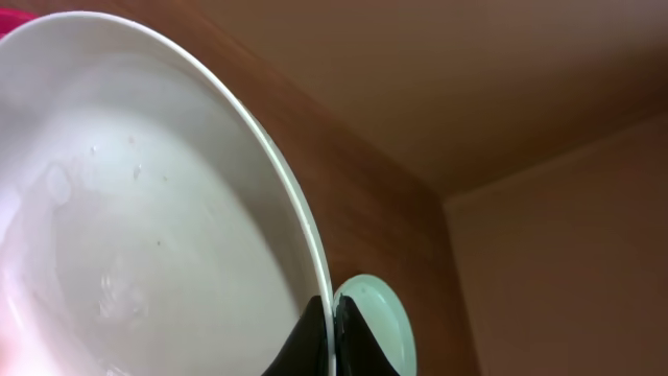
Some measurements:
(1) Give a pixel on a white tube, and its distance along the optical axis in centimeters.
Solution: I don't see any white tube in this image.
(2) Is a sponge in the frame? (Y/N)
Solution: N.
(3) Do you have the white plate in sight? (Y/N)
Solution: Y.
